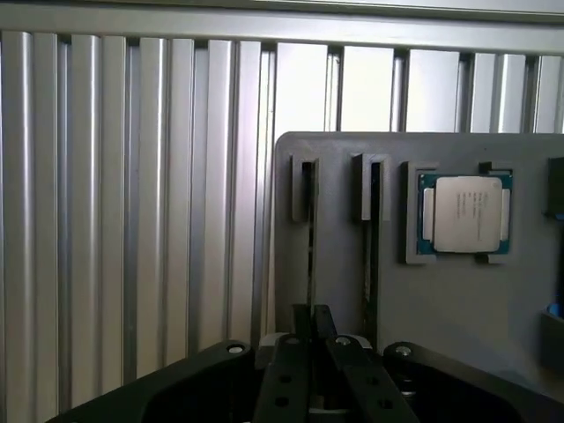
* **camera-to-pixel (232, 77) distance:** 20.5 centimetres
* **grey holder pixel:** (441, 307)
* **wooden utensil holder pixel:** not in view
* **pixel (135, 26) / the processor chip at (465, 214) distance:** 21.7 centimetres
